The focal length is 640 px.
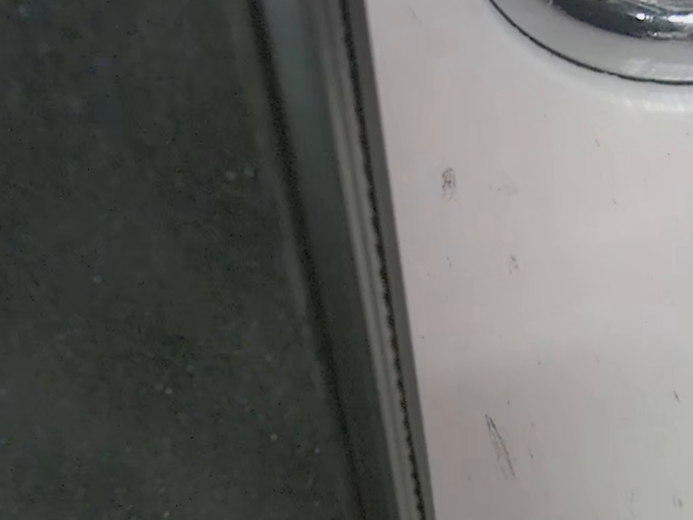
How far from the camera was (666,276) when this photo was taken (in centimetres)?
18.3

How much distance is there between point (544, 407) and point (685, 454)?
0.037 metres

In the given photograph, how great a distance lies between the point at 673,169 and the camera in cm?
19.7

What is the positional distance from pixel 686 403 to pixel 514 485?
0.051 m

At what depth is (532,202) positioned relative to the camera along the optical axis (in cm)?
20.1

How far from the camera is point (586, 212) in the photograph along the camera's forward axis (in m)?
0.197

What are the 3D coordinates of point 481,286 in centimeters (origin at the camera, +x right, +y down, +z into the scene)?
(4.1, 0.8, 19.1)

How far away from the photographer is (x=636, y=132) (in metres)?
0.205

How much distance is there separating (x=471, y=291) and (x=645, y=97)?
3.34 inches

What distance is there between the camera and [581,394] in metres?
0.173

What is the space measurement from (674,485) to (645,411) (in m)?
0.019

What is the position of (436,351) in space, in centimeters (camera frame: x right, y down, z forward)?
(2.7, 2.6, 18.5)

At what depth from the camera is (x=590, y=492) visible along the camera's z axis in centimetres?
16.1

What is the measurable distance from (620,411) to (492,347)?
0.123 ft

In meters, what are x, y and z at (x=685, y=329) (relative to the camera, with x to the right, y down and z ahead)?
(0.095, 0.019, 0.176)

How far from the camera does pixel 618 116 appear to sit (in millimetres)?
209

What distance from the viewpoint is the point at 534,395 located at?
0.175 meters
